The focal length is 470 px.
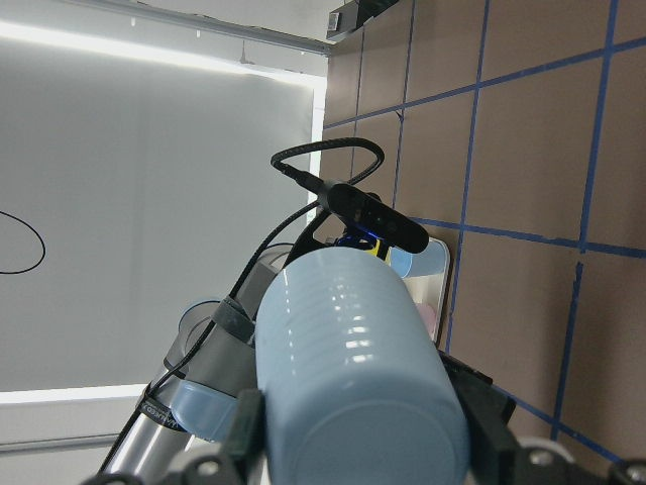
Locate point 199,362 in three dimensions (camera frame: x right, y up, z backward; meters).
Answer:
(-0.114, -0.108, -0.426)

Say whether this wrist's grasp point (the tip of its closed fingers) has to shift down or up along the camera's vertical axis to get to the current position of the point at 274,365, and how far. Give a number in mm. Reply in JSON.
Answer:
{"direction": "up", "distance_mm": 19}

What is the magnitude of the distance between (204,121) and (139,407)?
137.5 cm

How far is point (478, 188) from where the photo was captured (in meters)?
0.778

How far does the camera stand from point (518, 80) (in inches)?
27.63

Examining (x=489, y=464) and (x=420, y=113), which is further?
(x=420, y=113)

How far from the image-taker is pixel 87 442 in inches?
61.23

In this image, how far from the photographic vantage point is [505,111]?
2.383 feet

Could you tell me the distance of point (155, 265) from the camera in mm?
1685

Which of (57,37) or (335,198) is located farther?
(57,37)

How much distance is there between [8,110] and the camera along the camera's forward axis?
1.420m

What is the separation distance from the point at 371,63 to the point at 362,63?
0.055m

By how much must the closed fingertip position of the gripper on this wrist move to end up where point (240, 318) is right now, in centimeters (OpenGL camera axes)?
(-8.8, -1.1, -26.2)

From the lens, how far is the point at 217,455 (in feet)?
0.371

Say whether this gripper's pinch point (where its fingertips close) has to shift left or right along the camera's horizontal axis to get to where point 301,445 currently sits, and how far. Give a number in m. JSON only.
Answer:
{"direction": "left", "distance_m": 0.018}

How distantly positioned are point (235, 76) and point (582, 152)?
4.826 ft

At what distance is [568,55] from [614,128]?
13.2 centimetres

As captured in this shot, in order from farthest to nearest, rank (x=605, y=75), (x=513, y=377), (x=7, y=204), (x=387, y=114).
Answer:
(x=7, y=204), (x=387, y=114), (x=513, y=377), (x=605, y=75)

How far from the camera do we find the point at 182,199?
171.0 centimetres

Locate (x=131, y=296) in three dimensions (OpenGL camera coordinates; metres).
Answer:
(-0.683, -0.191, -1.660)

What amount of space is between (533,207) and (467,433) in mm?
608

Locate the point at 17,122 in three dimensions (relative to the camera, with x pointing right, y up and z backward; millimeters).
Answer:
(-946, 369, -1438)

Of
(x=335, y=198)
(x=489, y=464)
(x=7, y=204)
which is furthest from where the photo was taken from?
(x=7, y=204)

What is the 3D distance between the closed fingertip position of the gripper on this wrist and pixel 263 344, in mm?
40

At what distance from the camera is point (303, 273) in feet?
0.588

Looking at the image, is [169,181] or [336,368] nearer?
[336,368]

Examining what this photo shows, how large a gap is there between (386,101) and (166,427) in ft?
2.739
